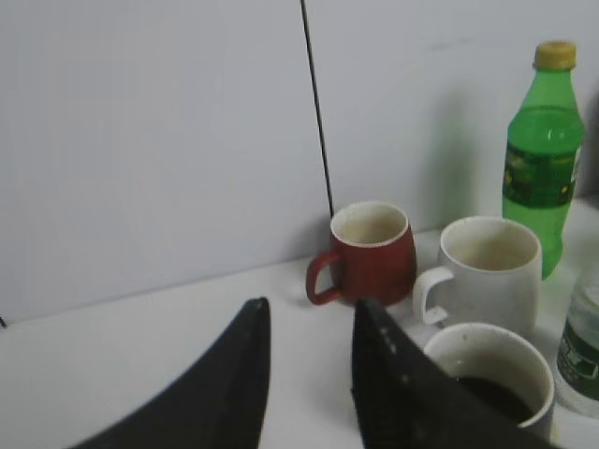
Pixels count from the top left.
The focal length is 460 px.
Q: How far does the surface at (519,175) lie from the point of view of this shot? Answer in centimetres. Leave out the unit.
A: 42.1
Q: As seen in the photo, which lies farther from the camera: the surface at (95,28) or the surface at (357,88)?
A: surface at (357,88)
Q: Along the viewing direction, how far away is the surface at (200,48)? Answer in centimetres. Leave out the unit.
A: 42.0
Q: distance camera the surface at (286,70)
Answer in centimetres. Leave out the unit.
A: 44.4
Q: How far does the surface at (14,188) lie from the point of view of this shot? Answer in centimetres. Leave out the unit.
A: 45.4
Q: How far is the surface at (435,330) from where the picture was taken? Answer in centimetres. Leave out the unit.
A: 43.8
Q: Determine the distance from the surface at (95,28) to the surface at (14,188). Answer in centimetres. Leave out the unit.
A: 17.9
